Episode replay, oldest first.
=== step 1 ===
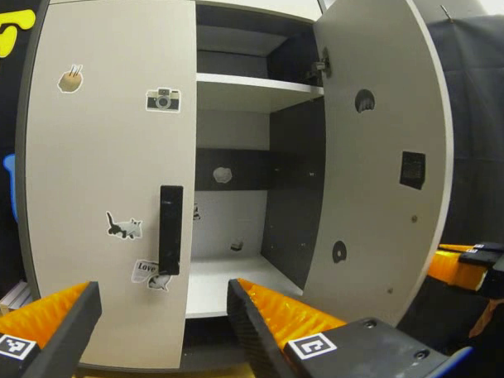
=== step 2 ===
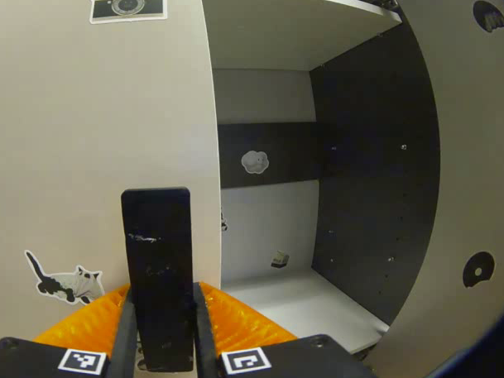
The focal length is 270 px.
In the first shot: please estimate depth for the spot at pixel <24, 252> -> Close to 29.2 centimeters.
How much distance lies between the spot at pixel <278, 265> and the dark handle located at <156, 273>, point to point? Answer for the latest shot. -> I get 47.8 centimeters.
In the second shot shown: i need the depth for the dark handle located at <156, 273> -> It's 11.5 centimeters away.
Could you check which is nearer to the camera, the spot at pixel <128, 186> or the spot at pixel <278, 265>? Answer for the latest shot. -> It looks like the spot at pixel <128, 186> is nearer.
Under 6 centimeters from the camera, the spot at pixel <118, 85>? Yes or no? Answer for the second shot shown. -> no
